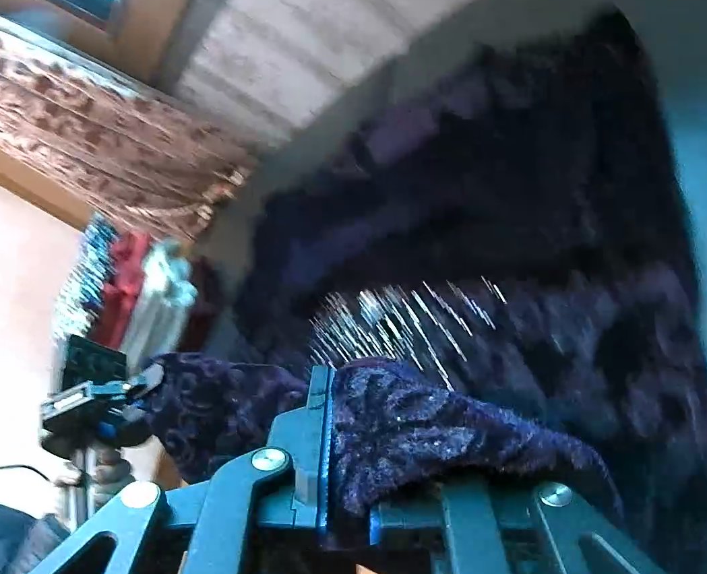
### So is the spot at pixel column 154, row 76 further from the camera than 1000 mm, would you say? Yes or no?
No.

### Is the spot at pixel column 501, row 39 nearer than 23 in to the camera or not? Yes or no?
Yes.

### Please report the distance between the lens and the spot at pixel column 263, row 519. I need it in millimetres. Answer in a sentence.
Looking through the camera, the spot at pixel column 263, row 519 is about 70 mm away.

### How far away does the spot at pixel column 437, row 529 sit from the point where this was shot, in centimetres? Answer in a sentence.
The spot at pixel column 437, row 529 appears at a camera distance of 6.8 cm.

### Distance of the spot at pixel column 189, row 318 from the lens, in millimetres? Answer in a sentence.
From where the picture was taken, the spot at pixel column 189, row 318 is about 605 mm away.

